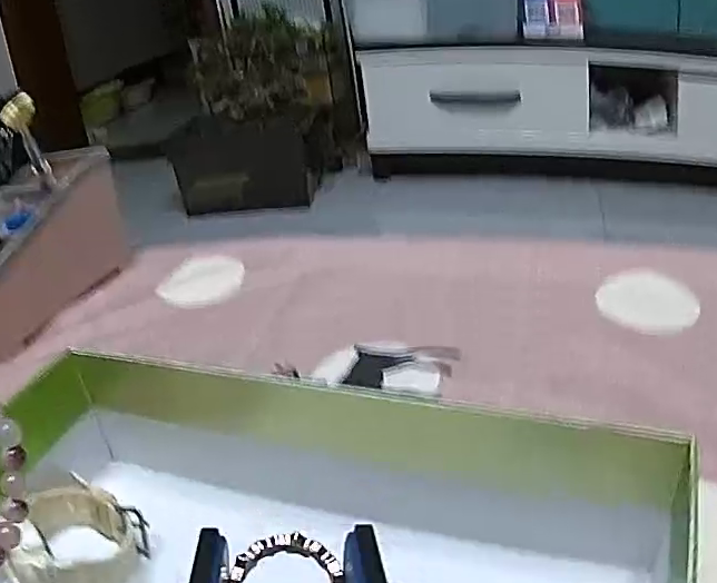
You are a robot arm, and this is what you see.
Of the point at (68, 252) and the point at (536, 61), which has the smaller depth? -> point at (68, 252)
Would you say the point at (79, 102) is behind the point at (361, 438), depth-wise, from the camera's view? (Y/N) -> Y
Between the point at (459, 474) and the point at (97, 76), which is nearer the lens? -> point at (459, 474)
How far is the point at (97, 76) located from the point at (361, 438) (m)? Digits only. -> 3.24
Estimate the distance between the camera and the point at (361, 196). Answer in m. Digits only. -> 1.85
